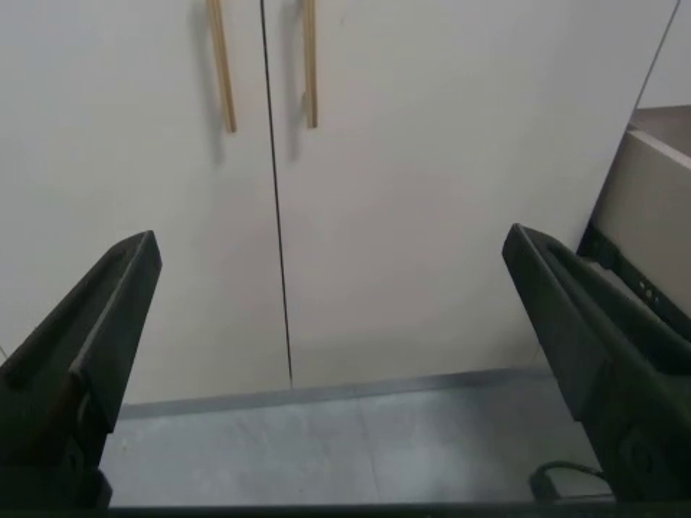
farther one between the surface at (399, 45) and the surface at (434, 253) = surface at (434, 253)
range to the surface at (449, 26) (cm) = 46.5
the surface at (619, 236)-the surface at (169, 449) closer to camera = surface at (619, 236)
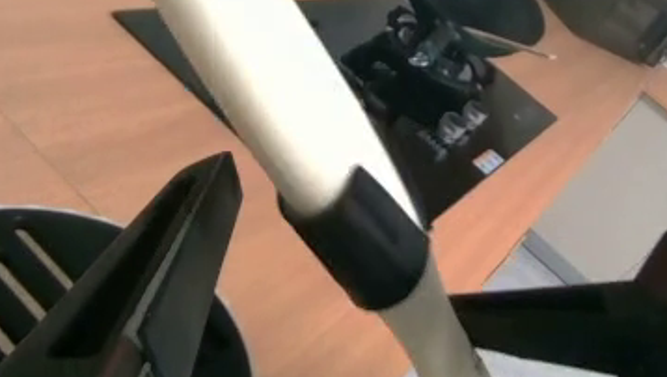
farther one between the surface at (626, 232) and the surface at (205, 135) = surface at (626, 232)
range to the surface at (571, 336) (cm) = 18.0
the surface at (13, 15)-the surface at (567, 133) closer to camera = surface at (13, 15)
